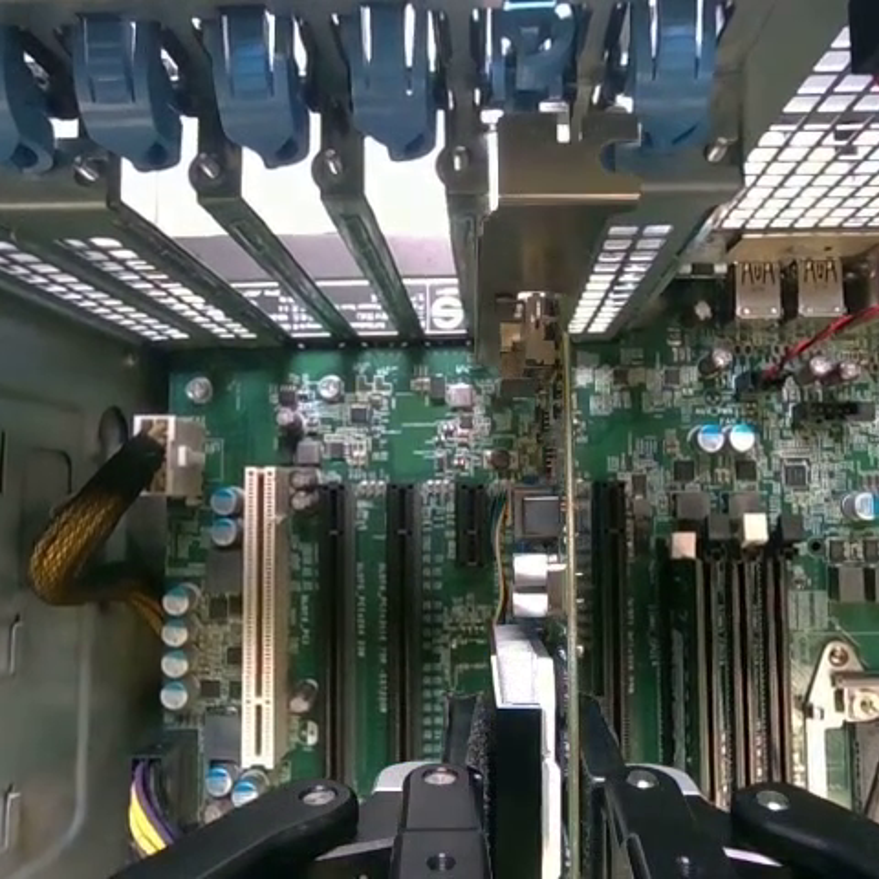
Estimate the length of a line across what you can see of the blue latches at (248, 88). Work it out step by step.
True span ≈ 1.2 cm
Opposite edges: (217, 94), (298, 79)
Span in the image = √((298 - 217)² + (94 - 79)²) = 82 px
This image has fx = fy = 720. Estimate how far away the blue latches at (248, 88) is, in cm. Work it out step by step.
Depth = focal length × true span / span in the image = 720 × 1.2 / 82 = 10.5 cm
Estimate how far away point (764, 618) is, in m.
0.211
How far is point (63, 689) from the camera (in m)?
0.183
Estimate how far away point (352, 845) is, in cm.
9.8
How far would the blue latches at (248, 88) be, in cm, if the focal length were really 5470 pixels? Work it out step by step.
Depth = focal length × true span / span in the image = 5470 × 1.2 / 82 = 80.0 cm
